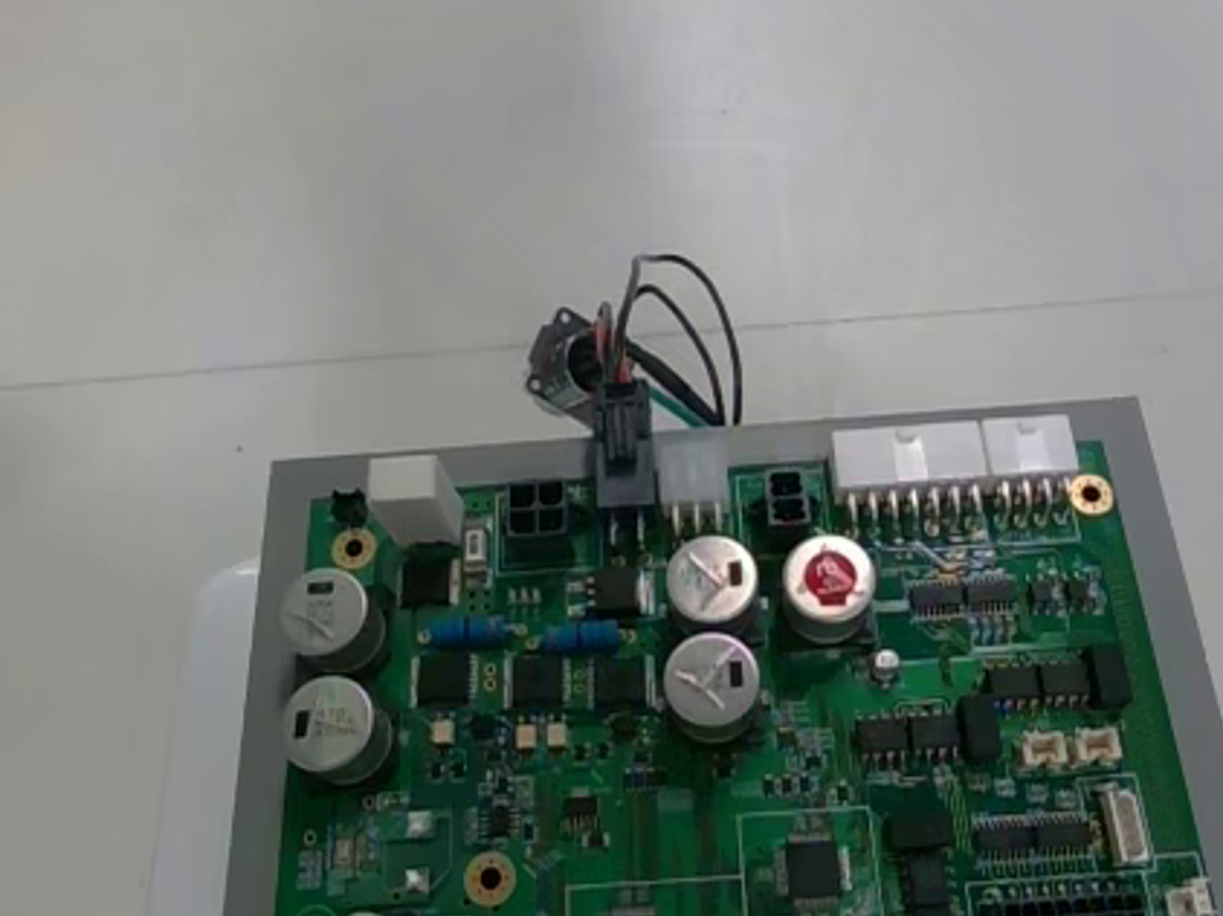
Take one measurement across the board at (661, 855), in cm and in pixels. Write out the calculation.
Real span ≈ 17.3 cm
Edges: (278, 880), (1192, 821)
Span in pixels = √((1192 - 278)² + (880 - 821)²) = 916 px
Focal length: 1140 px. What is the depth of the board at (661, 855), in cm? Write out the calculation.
Depth = focal length × real span / span in pixels = 1140 × 17.3 / 916 = 21.5 cm
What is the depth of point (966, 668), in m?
0.23
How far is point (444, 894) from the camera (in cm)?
21.5
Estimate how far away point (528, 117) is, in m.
0.49
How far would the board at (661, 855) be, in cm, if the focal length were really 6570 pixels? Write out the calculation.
Depth = focal length × real span / span in pixels = 6570 × 17.3 / 916 = 124.1 cm
